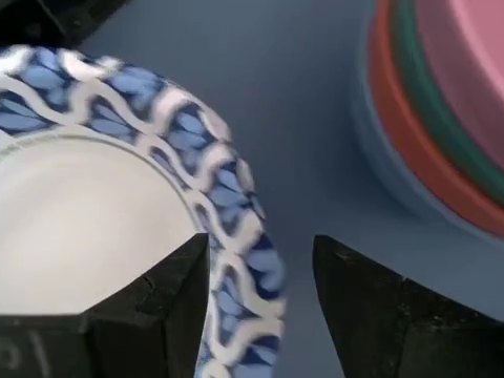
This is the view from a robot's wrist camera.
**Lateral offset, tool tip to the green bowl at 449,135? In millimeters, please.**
I'd say 59 millimeters right.

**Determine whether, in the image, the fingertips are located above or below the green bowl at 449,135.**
The fingertips appear below the green bowl at 449,135 in the image.

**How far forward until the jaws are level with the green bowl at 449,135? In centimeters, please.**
The green bowl at 449,135 is 1.0 centimeters ahead.

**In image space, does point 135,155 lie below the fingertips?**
No.

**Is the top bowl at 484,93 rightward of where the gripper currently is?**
yes

